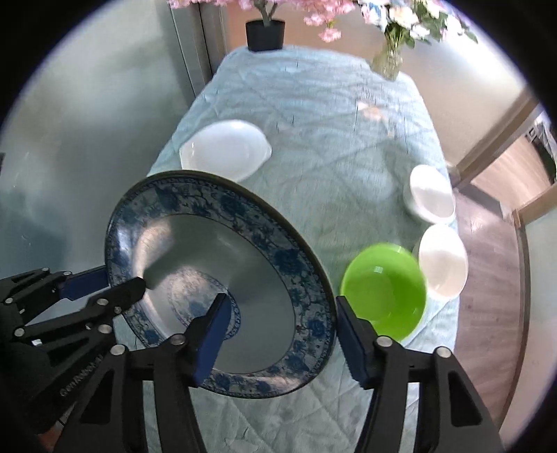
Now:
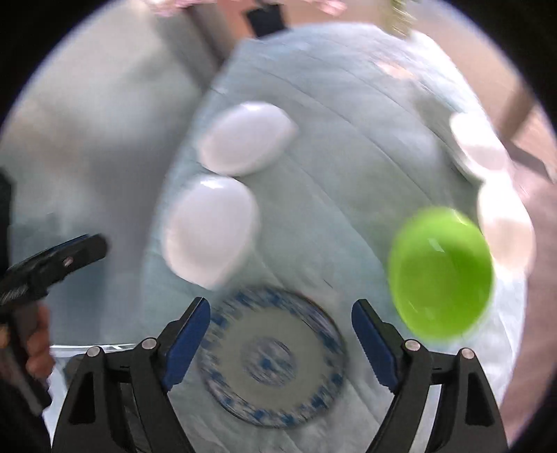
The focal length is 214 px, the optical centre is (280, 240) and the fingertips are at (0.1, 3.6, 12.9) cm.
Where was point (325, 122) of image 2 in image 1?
[296, 149]
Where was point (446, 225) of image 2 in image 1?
[390, 255]
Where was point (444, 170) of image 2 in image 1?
[395, 208]
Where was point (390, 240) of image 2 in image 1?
[340, 261]
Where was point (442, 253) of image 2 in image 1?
[384, 277]
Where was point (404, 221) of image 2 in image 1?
[353, 246]
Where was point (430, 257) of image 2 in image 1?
[373, 278]
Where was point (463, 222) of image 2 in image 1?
[405, 255]
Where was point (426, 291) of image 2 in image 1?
[367, 306]
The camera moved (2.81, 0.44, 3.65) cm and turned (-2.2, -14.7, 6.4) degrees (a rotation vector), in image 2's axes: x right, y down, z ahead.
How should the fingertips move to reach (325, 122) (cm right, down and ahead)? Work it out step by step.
Same point in image 1: (296, 149)
Lens distortion: too large to triangulate
Depth by eye ≈ 27.4 cm
Right of the camera ≈ 6.6 cm
Down from the camera ≈ -17.3 cm
From the fingertips = (right, down, depth) - fingertips = (6.6, -17.3, 27.4) - (0.1, 3.6, 12.9) = (6.5, -20.9, 14.5) cm
Is that point where the fingertips would close? no
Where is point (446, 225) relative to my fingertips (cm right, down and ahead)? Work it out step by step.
Same point in image 1: (390, 255)
Lens distortion: too large to triangulate
Depth by eye ≈ 17.0 cm
Right of the camera ≈ 16.9 cm
Down from the camera ≈ -1.6 cm
From the fingertips = (right, down, depth) - fingertips = (16.9, -1.6, 17.0) - (0.1, 3.6, 12.9) = (16.8, -5.2, 4.1) cm
Is that point where the fingertips would close? no
